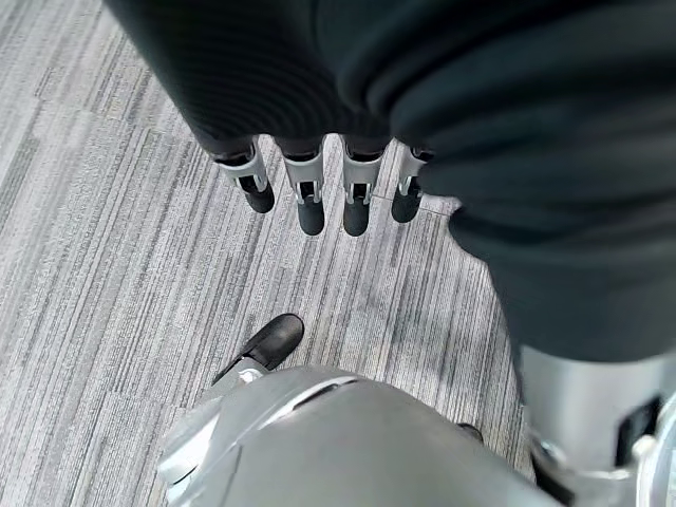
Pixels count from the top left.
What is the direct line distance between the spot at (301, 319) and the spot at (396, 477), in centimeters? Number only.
43.5
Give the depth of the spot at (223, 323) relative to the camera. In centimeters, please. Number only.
51.7
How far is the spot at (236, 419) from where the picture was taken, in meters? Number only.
0.190
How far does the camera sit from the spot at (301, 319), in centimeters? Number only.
52.9
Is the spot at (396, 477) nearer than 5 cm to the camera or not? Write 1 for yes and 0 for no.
0
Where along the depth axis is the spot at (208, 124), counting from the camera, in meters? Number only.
0.079
